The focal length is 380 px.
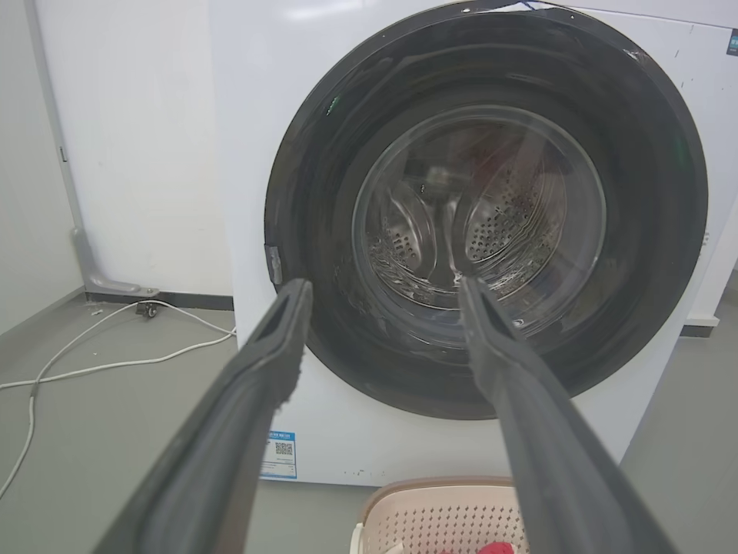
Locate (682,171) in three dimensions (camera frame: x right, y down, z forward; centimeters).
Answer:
(32.1, -10.8, 35.7)

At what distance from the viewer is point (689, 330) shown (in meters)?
1.113

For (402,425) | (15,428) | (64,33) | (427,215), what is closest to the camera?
(427,215)

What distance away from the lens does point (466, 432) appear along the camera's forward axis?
57.4 cm

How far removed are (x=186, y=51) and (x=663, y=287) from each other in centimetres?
106.4

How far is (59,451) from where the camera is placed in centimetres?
72.8

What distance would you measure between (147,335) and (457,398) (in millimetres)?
922

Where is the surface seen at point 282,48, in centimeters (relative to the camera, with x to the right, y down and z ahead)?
(-8.7, -23.0, 37.6)

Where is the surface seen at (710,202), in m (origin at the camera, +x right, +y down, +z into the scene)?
(0.399, -0.086, 0.403)

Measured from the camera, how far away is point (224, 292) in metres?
1.169

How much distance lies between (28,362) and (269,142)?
38.10 inches

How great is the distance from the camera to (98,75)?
93.2cm

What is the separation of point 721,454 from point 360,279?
34.19 inches

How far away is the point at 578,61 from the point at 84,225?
127.7 centimetres

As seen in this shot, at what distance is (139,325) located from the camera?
3.650 feet

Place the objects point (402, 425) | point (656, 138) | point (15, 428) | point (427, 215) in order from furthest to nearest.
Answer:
point (15, 428) > point (402, 425) > point (427, 215) > point (656, 138)

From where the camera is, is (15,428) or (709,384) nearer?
(15,428)

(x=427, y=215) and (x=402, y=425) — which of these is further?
(x=402, y=425)

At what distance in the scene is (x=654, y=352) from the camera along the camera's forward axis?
1.619 feet

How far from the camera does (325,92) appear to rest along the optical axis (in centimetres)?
36.3

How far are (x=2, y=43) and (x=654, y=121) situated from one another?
1.245m

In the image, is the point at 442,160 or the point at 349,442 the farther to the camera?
the point at 349,442

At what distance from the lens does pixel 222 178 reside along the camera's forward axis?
1.435 feet
